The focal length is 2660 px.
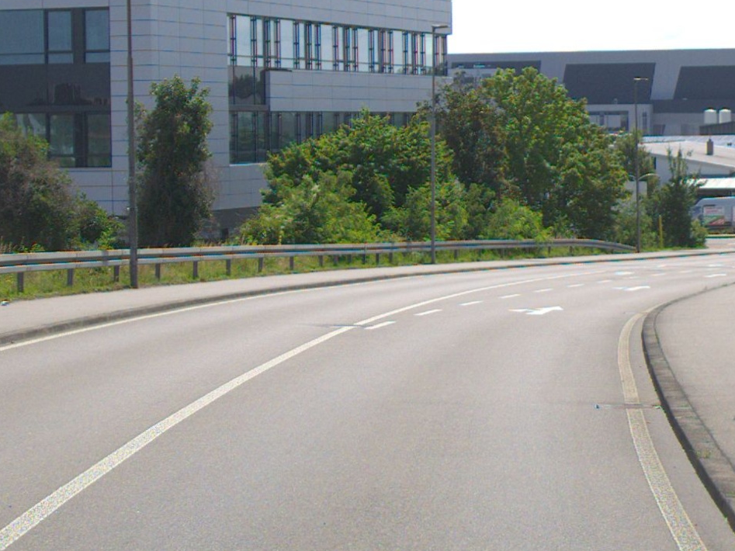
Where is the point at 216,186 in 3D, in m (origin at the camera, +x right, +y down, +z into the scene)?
(-4.04, -2.37, 71.42)

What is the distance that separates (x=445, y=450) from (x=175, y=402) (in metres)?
4.34

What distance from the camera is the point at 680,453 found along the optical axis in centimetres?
1625

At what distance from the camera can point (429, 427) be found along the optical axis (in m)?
18.2

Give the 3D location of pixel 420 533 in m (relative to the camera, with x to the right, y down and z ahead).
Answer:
(0.24, 1.18, 12.27)

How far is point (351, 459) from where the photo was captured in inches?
621

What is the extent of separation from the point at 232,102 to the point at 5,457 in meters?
56.2

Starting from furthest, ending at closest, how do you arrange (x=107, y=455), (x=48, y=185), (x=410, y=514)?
(x=48, y=185) > (x=107, y=455) > (x=410, y=514)

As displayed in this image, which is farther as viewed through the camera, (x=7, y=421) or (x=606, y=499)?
(x=7, y=421)

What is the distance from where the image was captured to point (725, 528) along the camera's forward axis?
40.6 ft

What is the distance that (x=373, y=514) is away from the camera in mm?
12989

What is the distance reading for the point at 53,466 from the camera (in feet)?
49.6

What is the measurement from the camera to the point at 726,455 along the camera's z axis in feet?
49.6

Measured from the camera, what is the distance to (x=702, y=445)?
16.8m

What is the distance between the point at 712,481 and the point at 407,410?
547 centimetres

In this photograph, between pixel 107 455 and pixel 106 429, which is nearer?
pixel 107 455

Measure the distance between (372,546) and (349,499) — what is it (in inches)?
72.9

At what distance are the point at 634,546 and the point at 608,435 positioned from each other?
582 cm

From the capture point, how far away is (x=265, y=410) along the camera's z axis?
19626 millimetres

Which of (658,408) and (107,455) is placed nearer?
(107,455)

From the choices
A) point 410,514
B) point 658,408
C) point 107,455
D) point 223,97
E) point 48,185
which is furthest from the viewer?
point 223,97

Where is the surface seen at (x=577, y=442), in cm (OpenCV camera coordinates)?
(134, 106, 1694)

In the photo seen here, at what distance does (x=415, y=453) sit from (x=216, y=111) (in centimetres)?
5578
